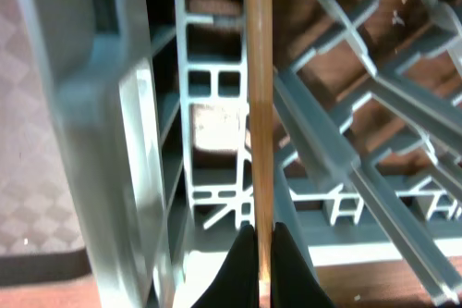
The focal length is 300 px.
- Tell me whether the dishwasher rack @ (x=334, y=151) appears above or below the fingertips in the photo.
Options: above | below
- above
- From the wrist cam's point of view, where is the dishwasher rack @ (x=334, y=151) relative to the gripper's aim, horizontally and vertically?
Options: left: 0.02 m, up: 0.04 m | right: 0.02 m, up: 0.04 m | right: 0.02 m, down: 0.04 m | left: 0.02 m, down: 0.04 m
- right: 0.02 m, up: 0.04 m
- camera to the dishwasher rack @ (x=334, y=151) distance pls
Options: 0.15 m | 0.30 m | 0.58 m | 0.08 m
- 0.08 m
